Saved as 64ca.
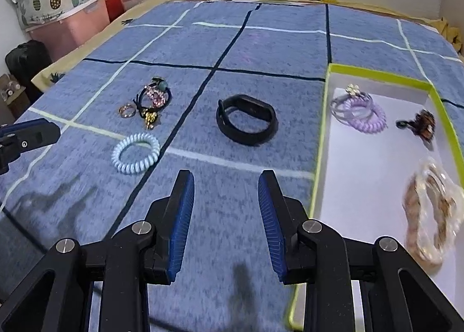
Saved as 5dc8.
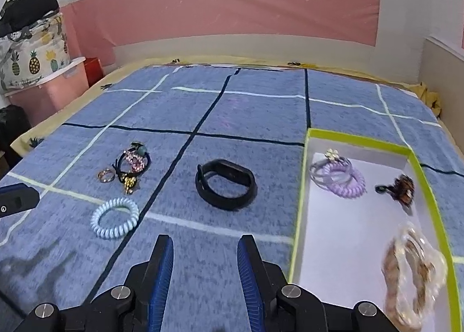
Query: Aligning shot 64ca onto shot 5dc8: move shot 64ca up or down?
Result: Down.
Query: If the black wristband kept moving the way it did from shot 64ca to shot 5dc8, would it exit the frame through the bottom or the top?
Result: The bottom.
